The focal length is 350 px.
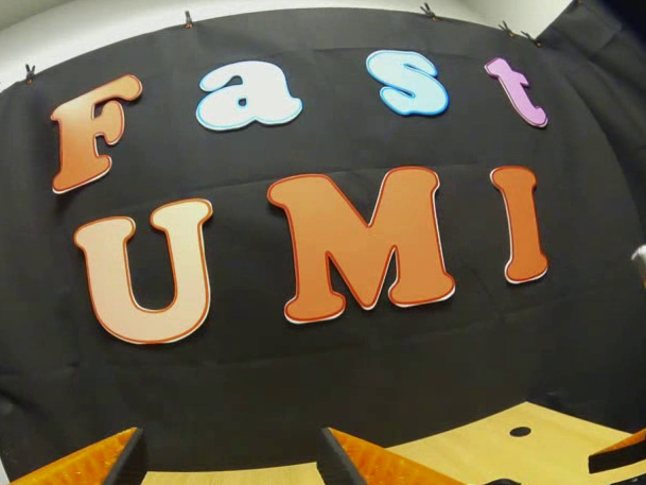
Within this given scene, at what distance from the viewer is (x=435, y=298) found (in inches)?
28.61

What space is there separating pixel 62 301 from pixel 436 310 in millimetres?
906

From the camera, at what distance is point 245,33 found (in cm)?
84.7

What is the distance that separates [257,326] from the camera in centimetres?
68.0

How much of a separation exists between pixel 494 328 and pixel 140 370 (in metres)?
0.842

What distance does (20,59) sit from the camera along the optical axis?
2.654 ft

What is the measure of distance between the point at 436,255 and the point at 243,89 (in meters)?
0.652

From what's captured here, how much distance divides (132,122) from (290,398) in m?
0.877

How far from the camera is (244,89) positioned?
789mm

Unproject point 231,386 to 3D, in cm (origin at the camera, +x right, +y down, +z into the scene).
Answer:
(-18.5, 35.4, 65.2)

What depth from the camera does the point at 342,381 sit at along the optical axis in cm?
68.6

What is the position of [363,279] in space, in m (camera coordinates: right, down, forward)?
(0.087, 0.086, 0.712)

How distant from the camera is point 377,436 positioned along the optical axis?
68.0 cm

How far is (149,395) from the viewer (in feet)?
2.043

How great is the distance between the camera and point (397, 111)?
0.800 metres

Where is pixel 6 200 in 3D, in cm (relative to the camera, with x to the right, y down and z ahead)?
(-87.4, -18.2, 65.2)

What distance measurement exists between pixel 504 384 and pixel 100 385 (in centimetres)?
101.9

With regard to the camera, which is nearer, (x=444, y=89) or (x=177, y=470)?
(x=177, y=470)

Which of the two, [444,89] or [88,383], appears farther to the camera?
[444,89]

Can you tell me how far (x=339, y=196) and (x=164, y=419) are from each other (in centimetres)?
70.2
